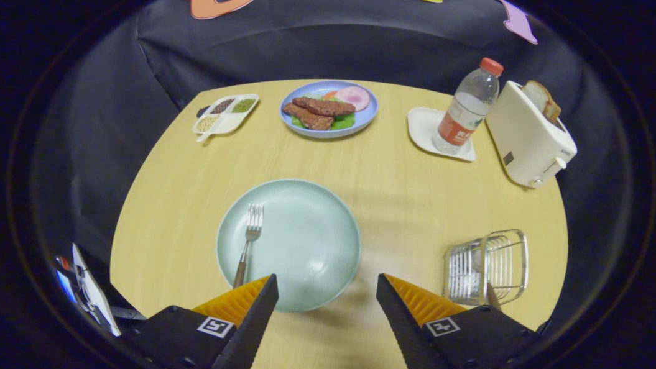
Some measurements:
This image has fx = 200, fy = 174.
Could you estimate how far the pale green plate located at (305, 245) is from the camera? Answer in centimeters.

About 26.4 cm from the camera.

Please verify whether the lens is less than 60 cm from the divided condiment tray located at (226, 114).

yes

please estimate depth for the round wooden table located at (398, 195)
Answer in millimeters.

Maybe 302 mm.

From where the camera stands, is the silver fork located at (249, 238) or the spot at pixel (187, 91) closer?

Pretty sure it's the silver fork located at (249, 238).

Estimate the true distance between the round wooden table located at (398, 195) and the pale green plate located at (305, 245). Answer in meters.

approx 0.166 m

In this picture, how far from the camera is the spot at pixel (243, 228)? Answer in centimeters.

Roughly 27.9 cm.

